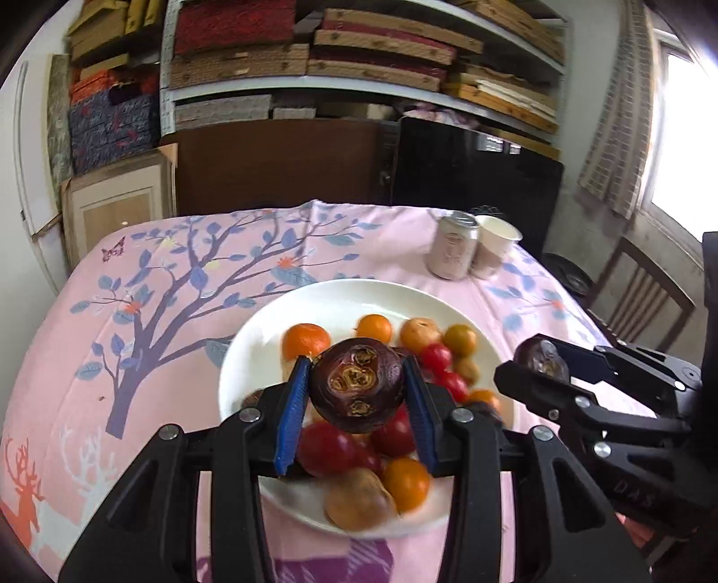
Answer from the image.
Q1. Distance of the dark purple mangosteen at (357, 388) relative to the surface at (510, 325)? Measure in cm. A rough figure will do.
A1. 30 centimetres.

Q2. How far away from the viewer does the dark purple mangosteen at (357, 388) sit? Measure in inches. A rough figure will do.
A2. 4 inches.

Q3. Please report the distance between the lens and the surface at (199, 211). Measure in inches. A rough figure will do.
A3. 37 inches.

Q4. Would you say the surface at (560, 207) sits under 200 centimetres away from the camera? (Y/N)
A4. Y.

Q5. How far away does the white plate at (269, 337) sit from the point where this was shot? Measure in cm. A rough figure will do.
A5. 25 centimetres.

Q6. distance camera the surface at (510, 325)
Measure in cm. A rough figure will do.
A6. 32 centimetres.

